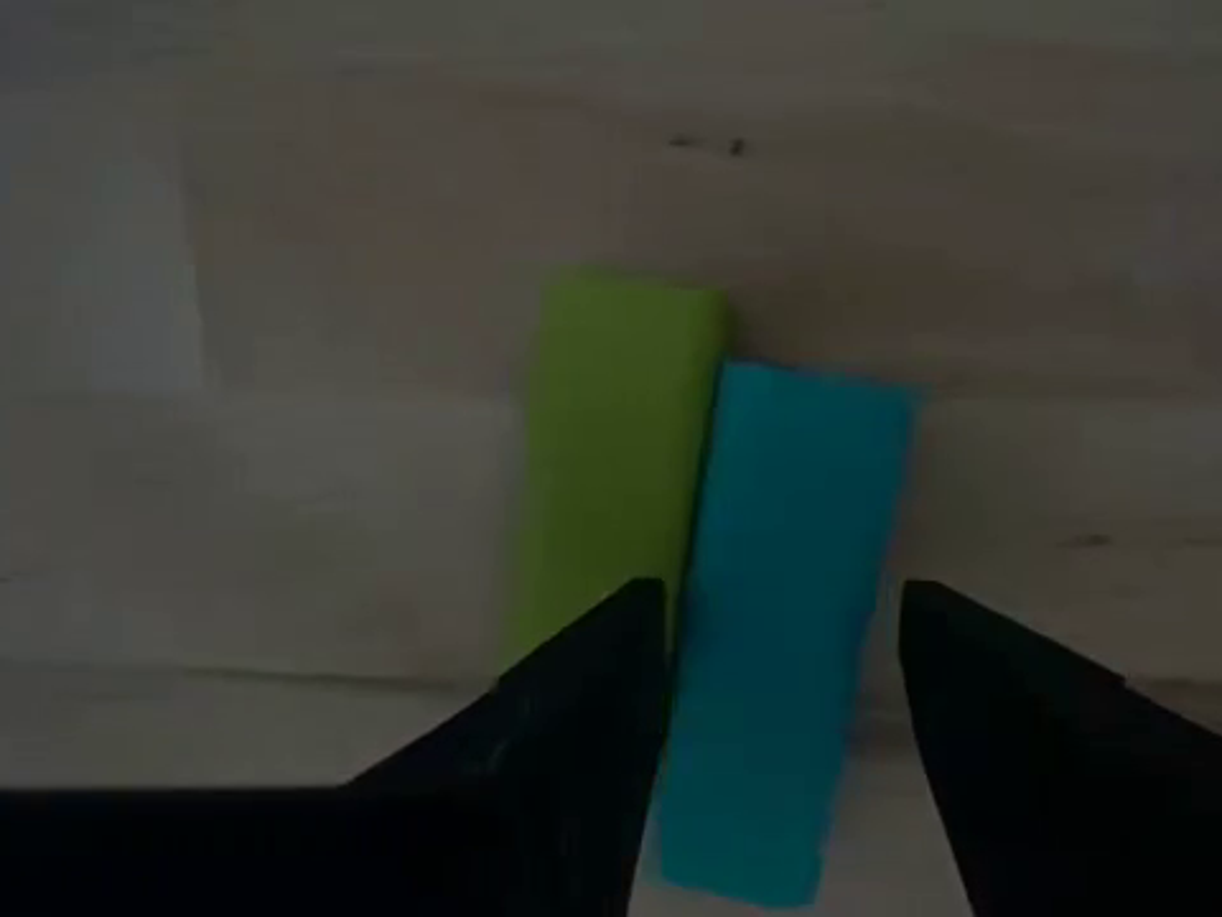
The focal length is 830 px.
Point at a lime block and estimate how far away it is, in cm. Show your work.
Pixel: (602, 472)
Edges: (524, 463), (695, 492)
Apparent size = sqrt((695 - 524)^2 + (492 - 463)^2) = 173 px
True size: about 2.4 cm
Distance = focal length * true size / apparent size = 830 * 2.4 / 173 = 11.5 cm
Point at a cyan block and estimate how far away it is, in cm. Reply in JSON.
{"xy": [775, 612], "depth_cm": 10.9}
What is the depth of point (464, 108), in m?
0.118
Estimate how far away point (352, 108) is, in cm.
12.0
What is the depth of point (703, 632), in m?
0.111
